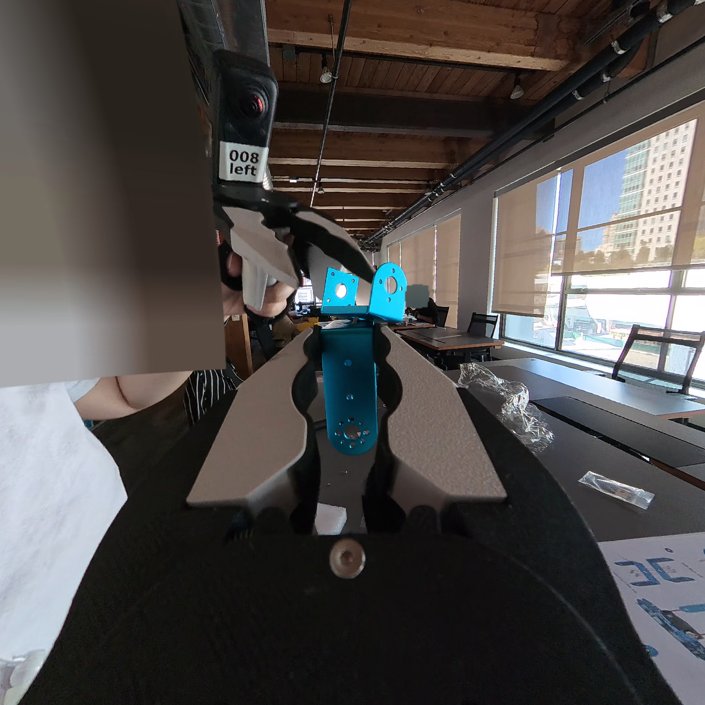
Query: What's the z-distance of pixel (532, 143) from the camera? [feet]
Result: around 11.8 feet
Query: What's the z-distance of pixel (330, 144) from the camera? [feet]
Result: around 13.5 feet
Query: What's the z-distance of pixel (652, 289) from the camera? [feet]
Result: around 10.1 feet
